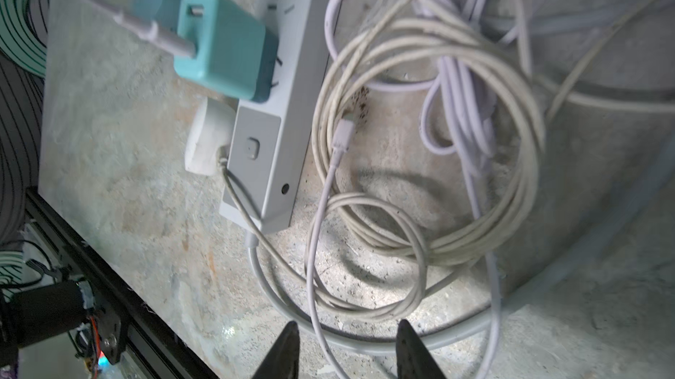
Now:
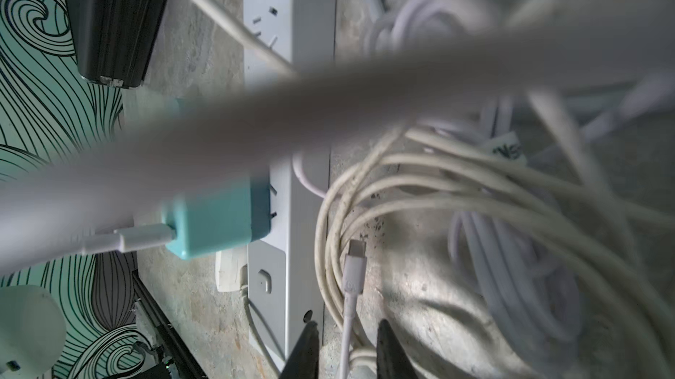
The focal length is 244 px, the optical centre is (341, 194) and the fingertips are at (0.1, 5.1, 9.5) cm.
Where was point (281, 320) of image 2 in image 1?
[263, 187]
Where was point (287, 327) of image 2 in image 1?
[267, 193]
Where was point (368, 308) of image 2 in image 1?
[342, 184]
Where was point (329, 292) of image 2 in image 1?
[319, 149]
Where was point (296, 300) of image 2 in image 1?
[280, 169]
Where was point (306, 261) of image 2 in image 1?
[295, 135]
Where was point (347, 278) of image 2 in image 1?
[337, 136]
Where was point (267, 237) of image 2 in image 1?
[263, 105]
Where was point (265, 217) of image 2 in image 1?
[266, 84]
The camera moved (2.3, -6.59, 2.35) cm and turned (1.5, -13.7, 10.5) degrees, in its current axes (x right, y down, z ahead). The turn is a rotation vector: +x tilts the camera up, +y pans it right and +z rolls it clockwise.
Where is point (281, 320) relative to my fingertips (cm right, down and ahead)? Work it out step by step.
Same point in image 1: (263, 187)
Lens distortion: small
With the camera's turn undone = (263, 187) rotated by (-1.5, 13.7, -10.5) degrees = (324, 202)
Disparity in y = 202 - 320 = -118 px
Pixels from centre = 202 - 194 = 8 px
Depth = (focal length * move down - pixels from centre * move ahead) / disparity = (244 * (-6.59) - 8 * 2.35) / (-118) = (-1607.96 - 18.8) / (-118) = -1626.76 / (-118) = 13.8 cm
Right of the camera ≈ -3.4 cm
Down from the camera ≈ 6.7 cm
Offset = (right, down, depth) - fingertips = (-3.4, 6.7, 13.8) - (0.1, 5.1, 9.5) = (-3.5, 1.6, 4.3) cm
Would the fingertips close on that exact spot? no
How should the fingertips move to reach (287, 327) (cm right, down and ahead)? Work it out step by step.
Same point in image 1: (267, 193)
Lens distortion: small
With the camera's turn undone = (267, 193) rotated by (-1.5, 13.7, -10.5) degrees = (329, 207)
Disparity in y = 207 - 327 = -120 px
Pixels from centre = 207 - 194 = 13 px
Depth = (focal length * move down - pixels from centre * move ahead) / disparity = (244 * (-6.59) - 13 * 2.35) / (-120) = (-1607.96 - 30.55) / (-120) = -1638.51 / (-120) = 13.7 cm
Right of the camera ≈ -3.1 cm
Down from the camera ≈ 7.0 cm
Offset = (right, down, depth) - fingertips = (-3.1, 7.0, 13.7) - (0.1, 5.1, 9.5) = (-3.2, 1.9, 4.2) cm
Would the fingertips close on that exact spot? no
